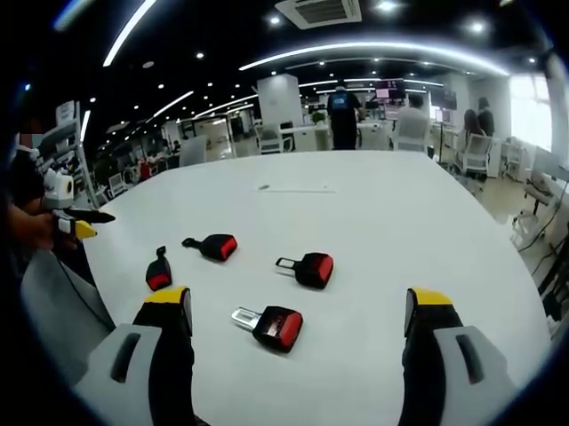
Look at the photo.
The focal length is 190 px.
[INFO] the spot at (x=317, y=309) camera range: 218mm
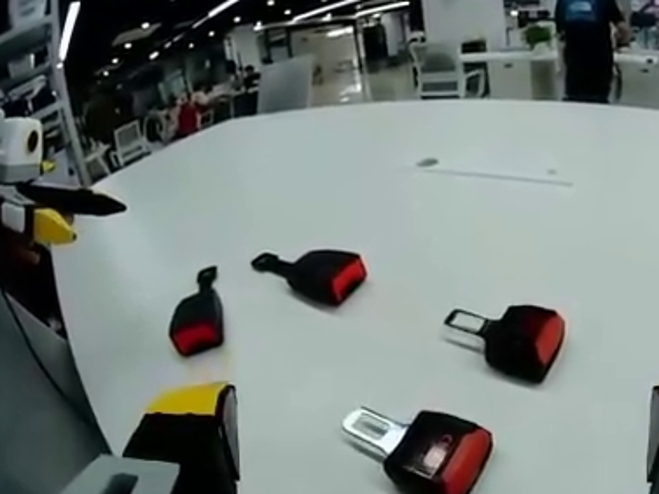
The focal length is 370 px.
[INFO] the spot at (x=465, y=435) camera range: 168mm
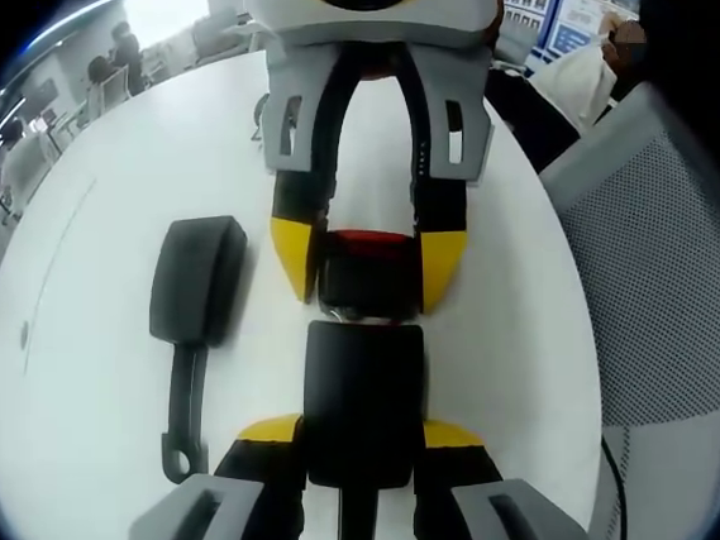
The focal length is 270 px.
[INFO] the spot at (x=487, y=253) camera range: 169mm
